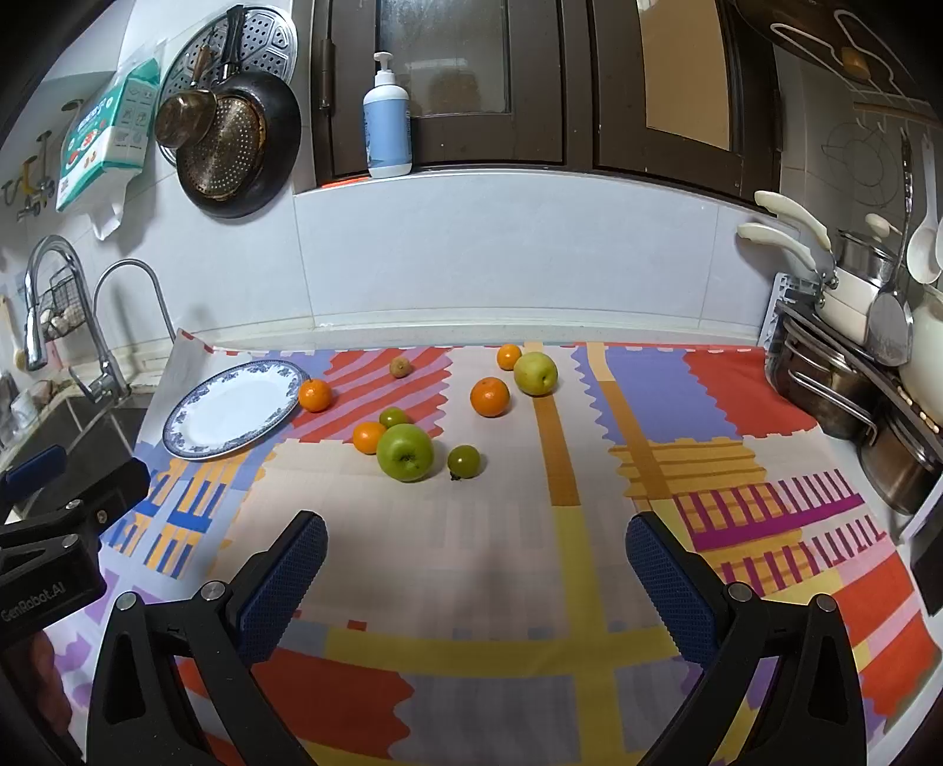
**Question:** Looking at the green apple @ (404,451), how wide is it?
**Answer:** The real width of the green apple @ (404,451) is roughly 4.8 centimeters.

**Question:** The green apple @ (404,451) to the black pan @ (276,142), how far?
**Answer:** As the crow flies, the green apple @ (404,451) to the black pan @ (276,142) is 41.7 centimeters.

